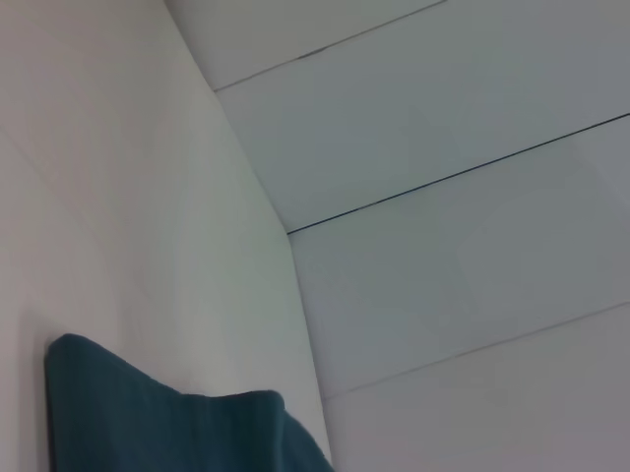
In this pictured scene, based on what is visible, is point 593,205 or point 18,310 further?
point 593,205

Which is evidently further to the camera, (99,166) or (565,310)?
(565,310)

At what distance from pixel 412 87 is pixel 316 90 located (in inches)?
6.66

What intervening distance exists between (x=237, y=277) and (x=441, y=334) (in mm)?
432

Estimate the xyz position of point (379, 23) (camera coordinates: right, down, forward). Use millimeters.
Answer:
(110, -336, 933)

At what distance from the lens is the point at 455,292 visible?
3.457 ft

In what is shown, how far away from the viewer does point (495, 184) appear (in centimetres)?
117.2

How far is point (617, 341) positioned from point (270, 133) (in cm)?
64.9

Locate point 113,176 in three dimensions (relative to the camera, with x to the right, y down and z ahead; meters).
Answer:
(-0.152, -0.050, 0.470)

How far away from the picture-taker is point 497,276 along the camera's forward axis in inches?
41.22

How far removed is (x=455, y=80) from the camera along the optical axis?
1039 millimetres

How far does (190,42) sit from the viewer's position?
0.897m

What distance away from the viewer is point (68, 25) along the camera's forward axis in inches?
19.03

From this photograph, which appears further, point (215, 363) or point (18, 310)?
point (215, 363)

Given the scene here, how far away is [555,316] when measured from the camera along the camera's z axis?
97.2 cm

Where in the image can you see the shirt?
[129,423]

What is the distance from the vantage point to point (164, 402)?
369mm

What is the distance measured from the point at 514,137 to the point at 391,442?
0.622m
